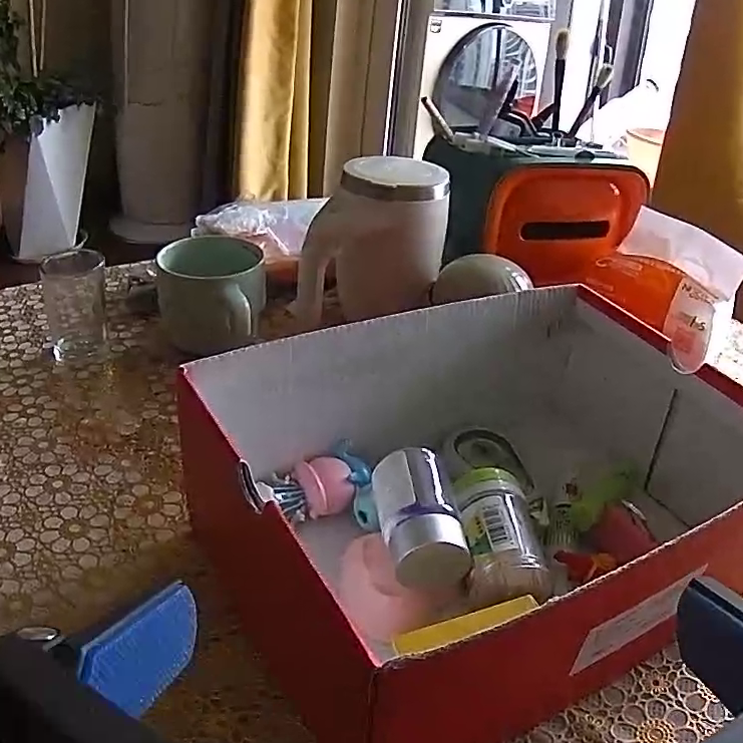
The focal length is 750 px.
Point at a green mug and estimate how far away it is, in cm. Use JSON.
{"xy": [225, 310], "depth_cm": 53.4}
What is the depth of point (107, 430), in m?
0.482
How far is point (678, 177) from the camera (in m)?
1.097
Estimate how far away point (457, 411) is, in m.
0.489
